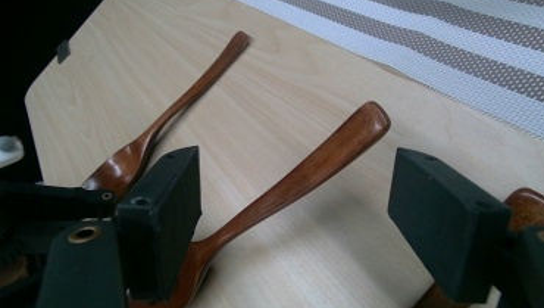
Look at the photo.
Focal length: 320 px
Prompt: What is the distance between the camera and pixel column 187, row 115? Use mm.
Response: 249

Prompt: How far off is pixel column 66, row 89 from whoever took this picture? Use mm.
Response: 376

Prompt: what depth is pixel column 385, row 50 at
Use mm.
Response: 185

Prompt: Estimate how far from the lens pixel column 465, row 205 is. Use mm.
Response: 68

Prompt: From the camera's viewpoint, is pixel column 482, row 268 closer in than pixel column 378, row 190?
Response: Yes

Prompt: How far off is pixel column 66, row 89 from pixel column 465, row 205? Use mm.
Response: 431

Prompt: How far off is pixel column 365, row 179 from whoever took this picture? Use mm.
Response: 163

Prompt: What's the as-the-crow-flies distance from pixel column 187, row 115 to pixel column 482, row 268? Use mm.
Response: 218

